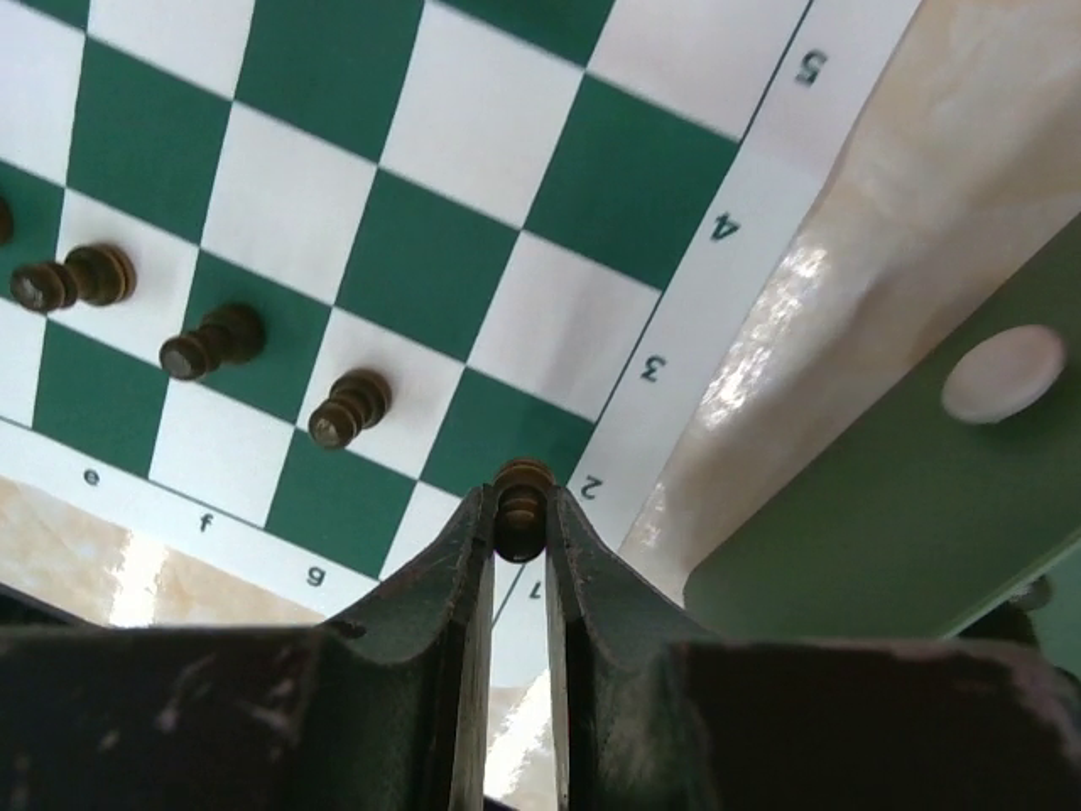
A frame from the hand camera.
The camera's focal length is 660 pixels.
1. Is more or less of the white disc found on the photo's left half than on its right half?
less
2. If this photo were printed and then turned round through a full circle, which side would the white disc be on, left or right?
right
